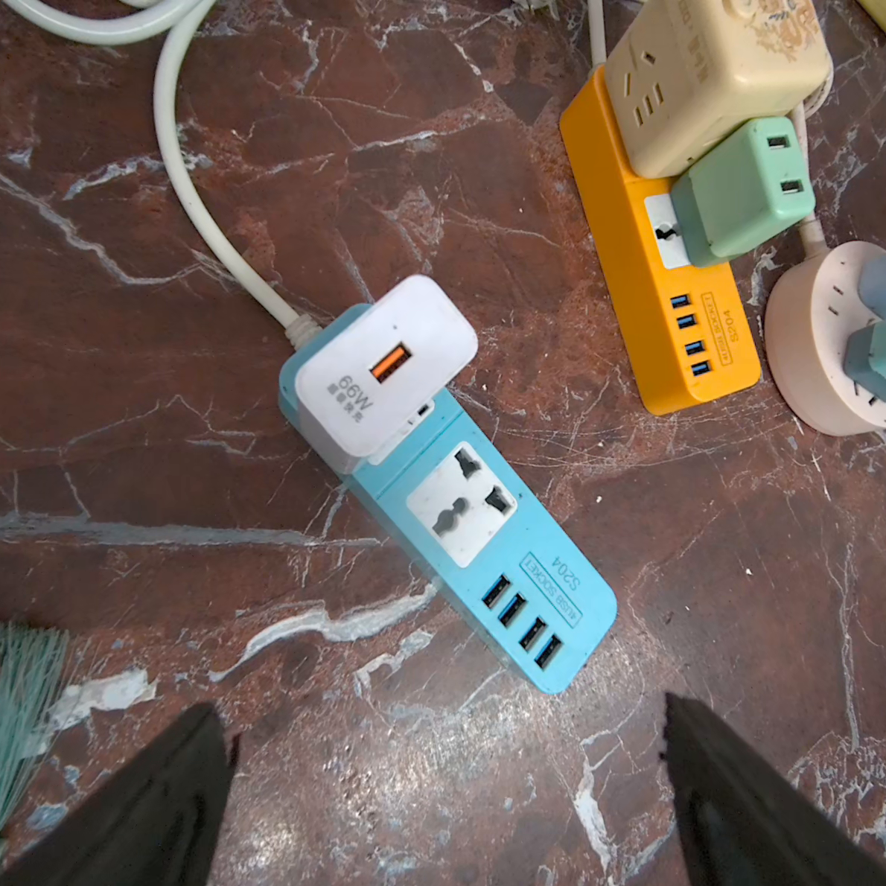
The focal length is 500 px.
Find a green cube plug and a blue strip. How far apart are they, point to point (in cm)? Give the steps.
Green cube plug: pixel (739, 191), depth ~ 21.0 cm
Blue strip: pixel (475, 526), depth ~ 19.3 cm
Difference across the image ~ 17.1 cm
Depth difference = 21.0 - 19.3 = 1.7 cm
Total distance = sqrt(difference across the image**2 + depth difference**2) = sqrt(17.1**2 + 1.7**2) = 17.2 cm
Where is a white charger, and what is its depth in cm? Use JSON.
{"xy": [382, 370], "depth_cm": 13.7}
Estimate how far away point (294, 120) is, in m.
0.221
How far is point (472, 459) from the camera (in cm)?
19.7
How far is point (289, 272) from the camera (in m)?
0.213
